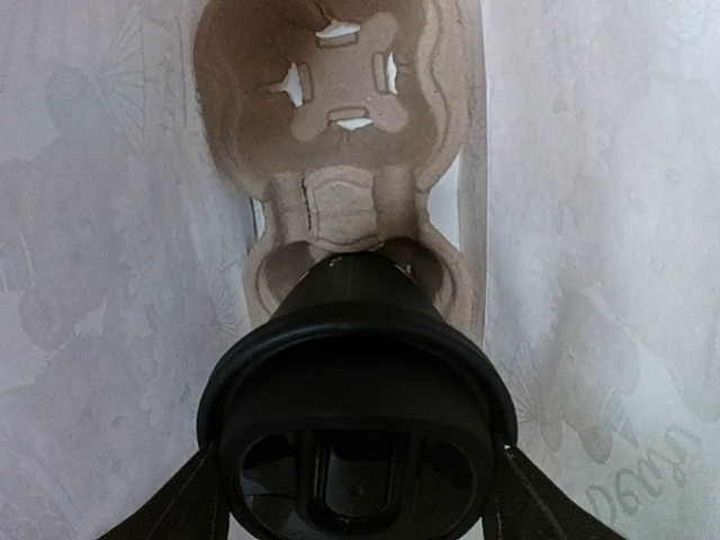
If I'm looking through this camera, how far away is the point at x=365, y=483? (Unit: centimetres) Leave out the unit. 8.1
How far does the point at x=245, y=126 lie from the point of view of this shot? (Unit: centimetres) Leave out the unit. 16.4
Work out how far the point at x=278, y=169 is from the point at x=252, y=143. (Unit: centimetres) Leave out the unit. 1.9
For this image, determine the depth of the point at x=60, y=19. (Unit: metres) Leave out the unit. 0.129
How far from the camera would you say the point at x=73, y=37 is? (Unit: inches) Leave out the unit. 5.3
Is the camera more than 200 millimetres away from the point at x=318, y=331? No
